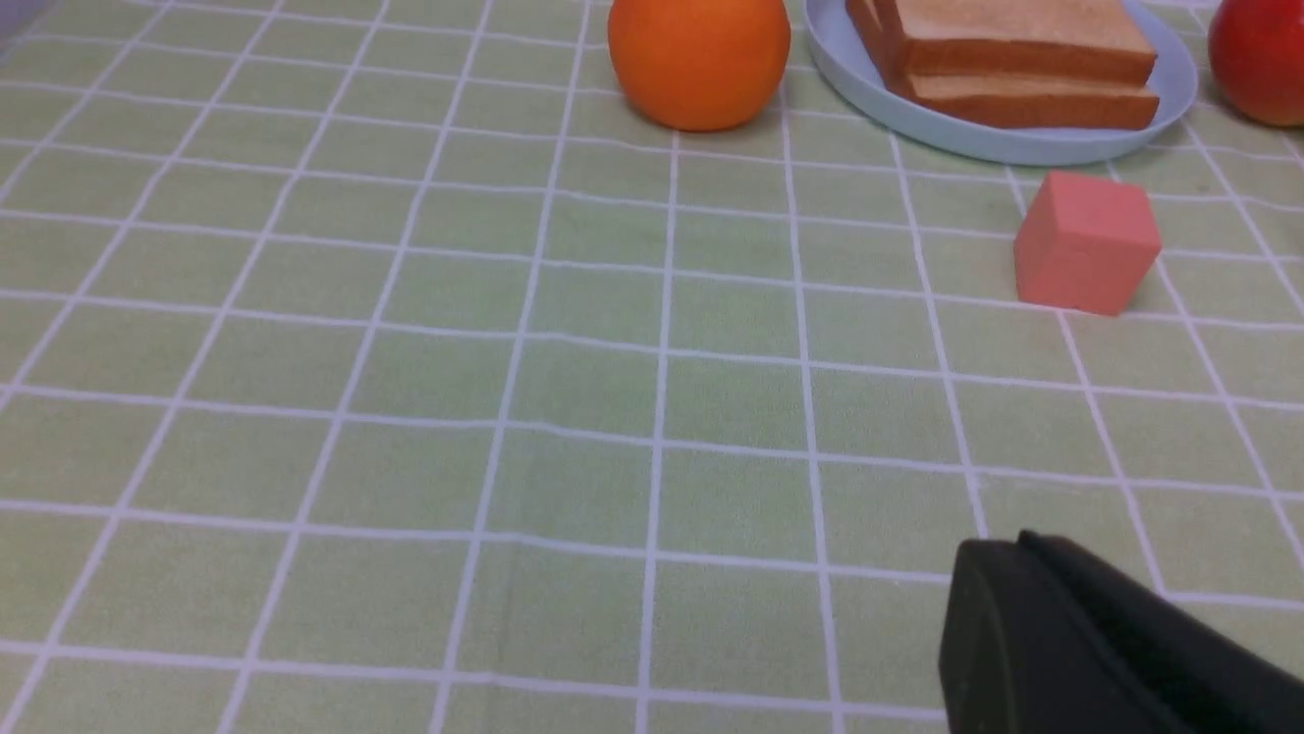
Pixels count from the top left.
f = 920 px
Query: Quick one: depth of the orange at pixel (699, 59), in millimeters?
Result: ~363 mm.
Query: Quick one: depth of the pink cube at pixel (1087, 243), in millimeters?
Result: ~318 mm.
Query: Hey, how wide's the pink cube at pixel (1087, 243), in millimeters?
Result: ~48 mm.
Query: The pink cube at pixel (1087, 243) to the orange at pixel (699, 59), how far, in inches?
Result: ~6.3 in.
